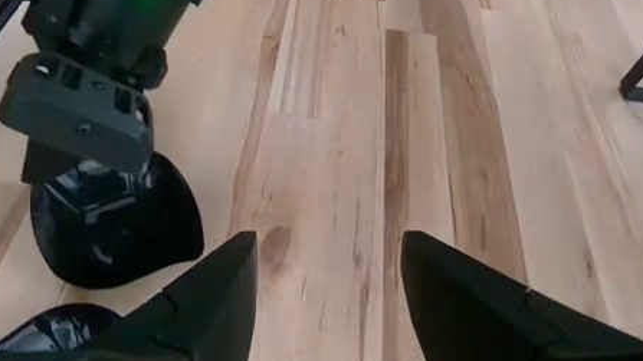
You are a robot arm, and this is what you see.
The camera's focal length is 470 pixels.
distance from camera to the spot at pixel (258,120) - 0.337 m
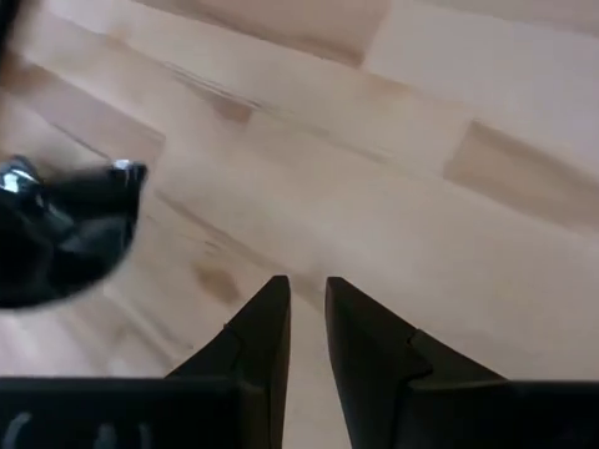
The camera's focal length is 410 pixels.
distance from camera to the spot at pixel (227,106) - 0.280 m
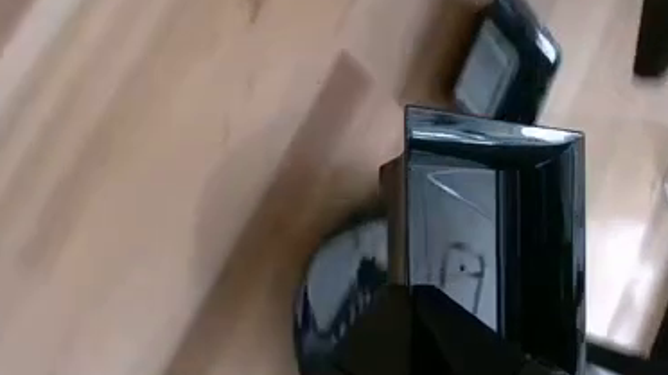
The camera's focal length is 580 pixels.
distance from camera to the spot at pixel (261,314) - 0.211 m
